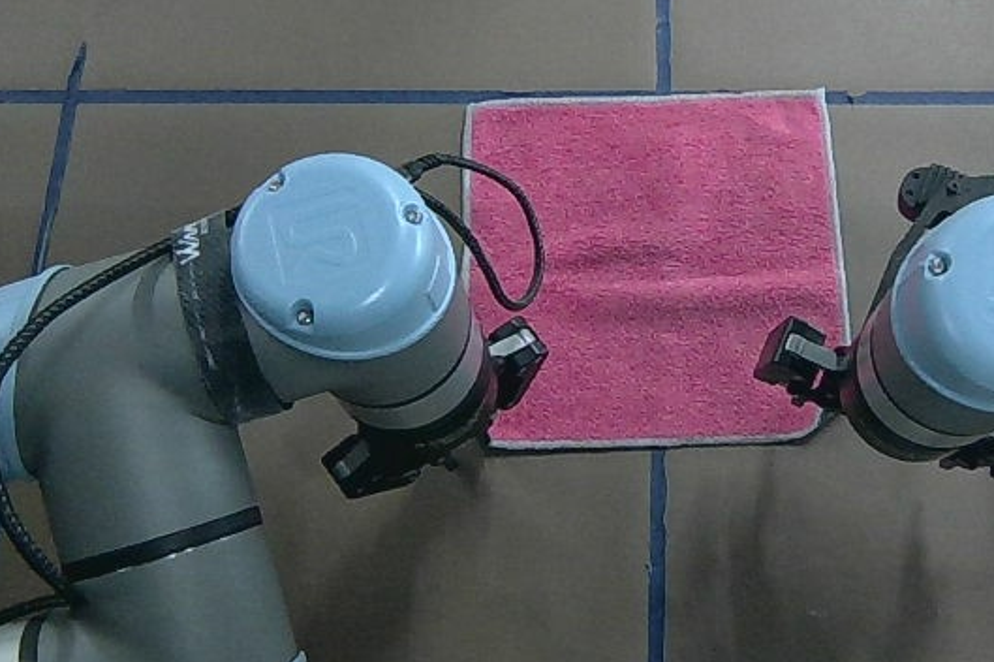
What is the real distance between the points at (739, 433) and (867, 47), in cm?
28.6
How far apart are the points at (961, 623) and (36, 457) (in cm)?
51.6
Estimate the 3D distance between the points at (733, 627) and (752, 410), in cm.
13.0
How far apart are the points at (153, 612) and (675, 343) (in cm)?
40.3
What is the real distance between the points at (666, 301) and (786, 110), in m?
0.160
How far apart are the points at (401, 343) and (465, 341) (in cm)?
7.1
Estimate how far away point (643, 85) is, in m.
0.899
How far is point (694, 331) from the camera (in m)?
0.832
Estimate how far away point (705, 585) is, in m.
0.786
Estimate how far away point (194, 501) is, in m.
0.494
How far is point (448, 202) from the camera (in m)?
0.869
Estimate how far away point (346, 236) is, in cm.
48.3
